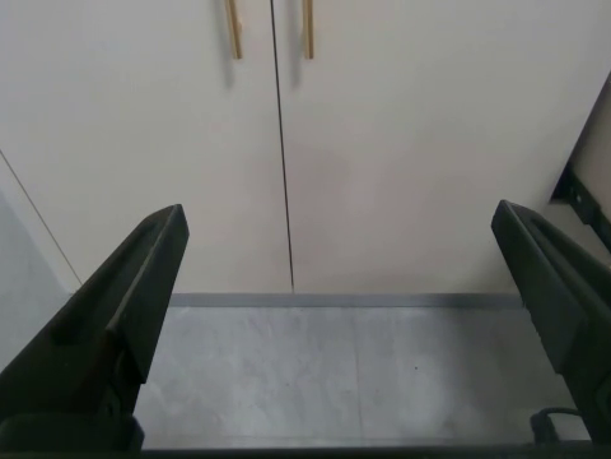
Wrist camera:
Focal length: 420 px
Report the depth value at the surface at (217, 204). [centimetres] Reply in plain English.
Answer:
Around 63.8 cm.
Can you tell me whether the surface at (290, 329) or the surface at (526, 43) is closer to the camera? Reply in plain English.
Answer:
the surface at (526, 43)
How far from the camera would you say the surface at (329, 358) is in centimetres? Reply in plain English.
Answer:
Around 78.8 cm.
